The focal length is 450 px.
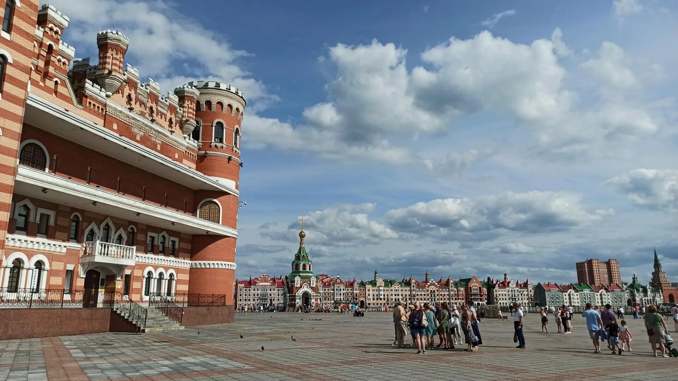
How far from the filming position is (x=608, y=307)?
16.2 meters

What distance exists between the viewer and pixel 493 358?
43.6 ft

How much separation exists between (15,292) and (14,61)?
10281mm

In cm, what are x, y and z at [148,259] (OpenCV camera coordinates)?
(-1223, 444, 2884)

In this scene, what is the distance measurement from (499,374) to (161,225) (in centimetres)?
2457

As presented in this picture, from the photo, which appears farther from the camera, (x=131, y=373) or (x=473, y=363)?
(x=473, y=363)

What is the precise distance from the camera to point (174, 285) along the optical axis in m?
31.2

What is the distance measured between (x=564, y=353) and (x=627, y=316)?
50291 millimetres

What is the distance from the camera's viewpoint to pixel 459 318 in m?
16.7

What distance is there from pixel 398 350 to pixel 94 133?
59.1 feet

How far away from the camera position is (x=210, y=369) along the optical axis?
10.8 m

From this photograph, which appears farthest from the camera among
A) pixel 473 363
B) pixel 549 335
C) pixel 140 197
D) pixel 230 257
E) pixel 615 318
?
pixel 230 257

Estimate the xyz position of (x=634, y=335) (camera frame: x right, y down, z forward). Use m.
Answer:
(15.18, 7.47, 23.05)

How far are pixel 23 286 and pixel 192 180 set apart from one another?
40.4 feet

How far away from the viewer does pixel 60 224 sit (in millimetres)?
22844

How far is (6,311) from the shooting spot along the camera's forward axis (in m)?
17.4

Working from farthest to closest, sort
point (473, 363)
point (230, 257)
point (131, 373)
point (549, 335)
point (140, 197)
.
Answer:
1. point (230, 257)
2. point (140, 197)
3. point (549, 335)
4. point (473, 363)
5. point (131, 373)

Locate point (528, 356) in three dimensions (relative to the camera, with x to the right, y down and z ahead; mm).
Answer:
(5791, 5089, 13711)

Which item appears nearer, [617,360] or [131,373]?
[131,373]

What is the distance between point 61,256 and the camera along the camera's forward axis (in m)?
22.7

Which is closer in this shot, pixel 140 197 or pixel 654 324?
pixel 654 324

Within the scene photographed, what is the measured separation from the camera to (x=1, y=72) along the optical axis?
18.1 m

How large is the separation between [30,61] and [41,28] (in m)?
4.33
